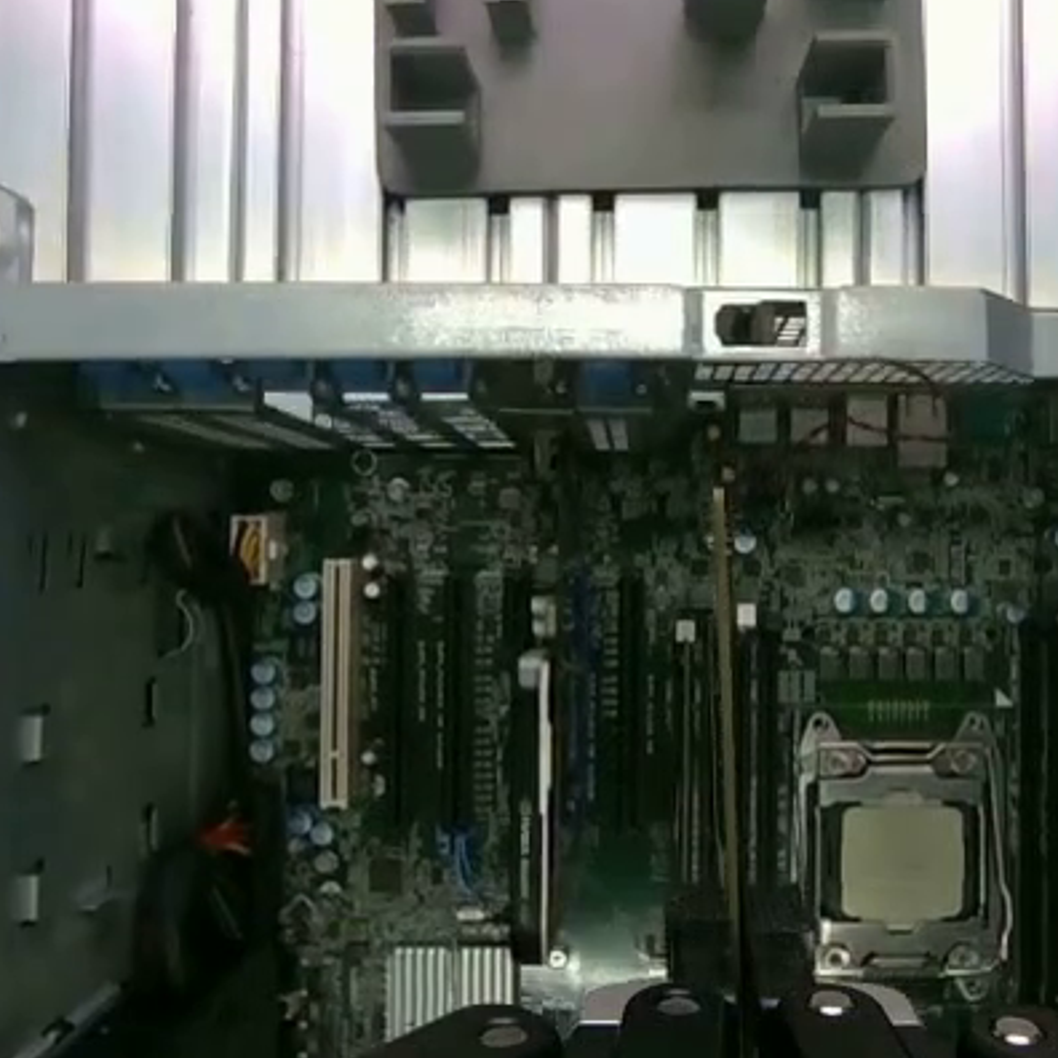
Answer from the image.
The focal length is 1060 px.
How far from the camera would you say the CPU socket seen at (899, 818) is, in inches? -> Somewhere near 14.7 in.
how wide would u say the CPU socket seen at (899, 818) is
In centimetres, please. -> Around 7.1 cm, I'd say.
